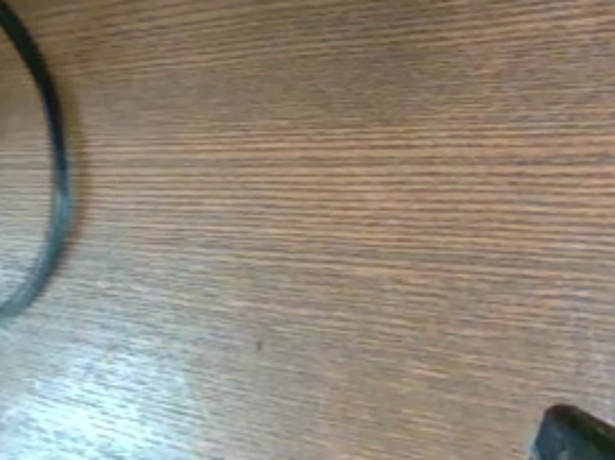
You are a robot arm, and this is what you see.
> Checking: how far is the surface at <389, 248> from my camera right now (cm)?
It's 21.6 centimetres away.
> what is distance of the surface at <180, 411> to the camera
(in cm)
Depth: 26.3 centimetres.
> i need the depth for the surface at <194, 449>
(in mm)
265 millimetres, roughly.
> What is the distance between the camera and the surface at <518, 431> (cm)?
About 21.6 centimetres.
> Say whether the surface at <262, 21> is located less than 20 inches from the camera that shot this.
yes
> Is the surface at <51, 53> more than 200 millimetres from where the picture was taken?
yes
